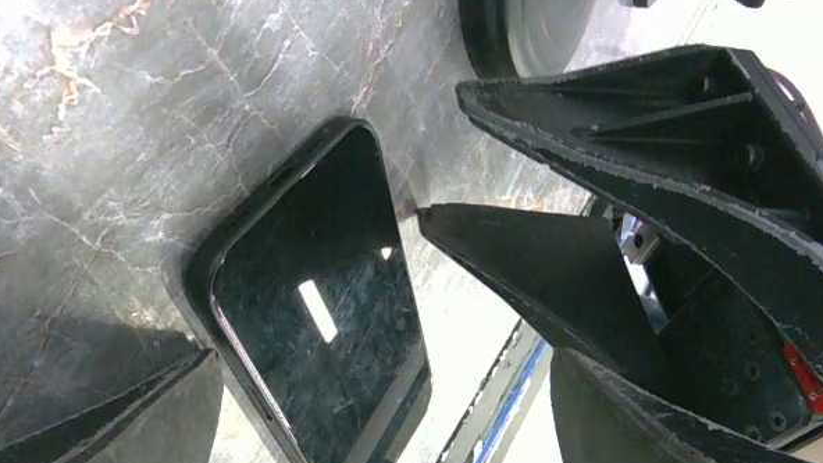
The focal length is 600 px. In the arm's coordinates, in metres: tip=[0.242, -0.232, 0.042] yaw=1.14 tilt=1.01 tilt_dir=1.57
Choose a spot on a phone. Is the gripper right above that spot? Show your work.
Phone: at (299, 296)
Where the gripper would land: (294, 322)
Error right in the image ≈ 0.002 m
Error up in the image ≈ 0.007 m
Image right, in the arm's axes = (cos(yaw), sin(yaw)) = (cos(1.14), sin(1.14)) = (0.418, 0.909)
Image up, in the arm's axes = (-sin(yaw), cos(yaw)) = (-0.909, 0.418)
Move = error right · image right + error up · image up = 0.002 · (0.418, 0.909) + 0.007 · (-0.909, 0.418) = (-0.006, 0.005) m
Goal = tip + move = (0.242, -0.232) + (-0.006, 0.005) = (0.236, -0.227) m
Distance to move = √((-0.006)² + 0.005²) = 0.008 m
Lined up (within 0.02 m)? 0.008 < 0.02, so yes
